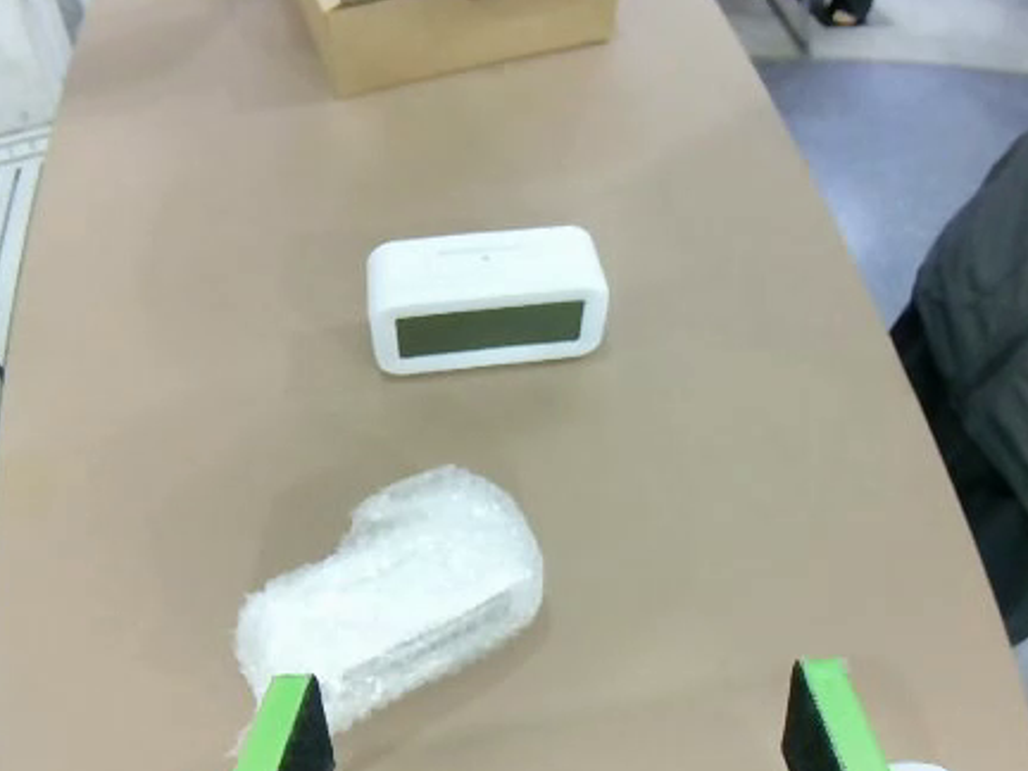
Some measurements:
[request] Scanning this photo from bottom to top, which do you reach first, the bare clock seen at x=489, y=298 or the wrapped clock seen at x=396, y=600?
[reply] The wrapped clock.
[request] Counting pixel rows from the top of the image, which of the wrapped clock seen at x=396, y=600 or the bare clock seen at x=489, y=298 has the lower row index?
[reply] The bare clock.
